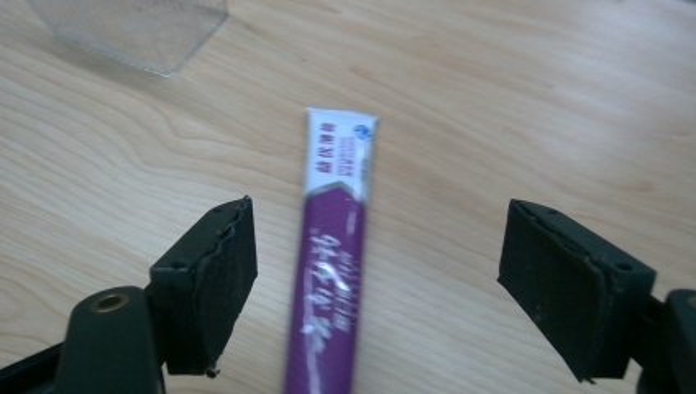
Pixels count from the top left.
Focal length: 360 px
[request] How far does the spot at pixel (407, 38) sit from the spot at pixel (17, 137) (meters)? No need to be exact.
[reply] 0.27
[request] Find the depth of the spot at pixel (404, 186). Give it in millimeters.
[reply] 219
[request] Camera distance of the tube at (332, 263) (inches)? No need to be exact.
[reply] 7
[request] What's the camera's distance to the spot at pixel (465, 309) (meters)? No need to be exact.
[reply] 0.19
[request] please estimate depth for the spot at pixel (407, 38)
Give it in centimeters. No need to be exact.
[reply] 28
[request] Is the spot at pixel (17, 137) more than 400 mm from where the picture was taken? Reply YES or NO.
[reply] NO
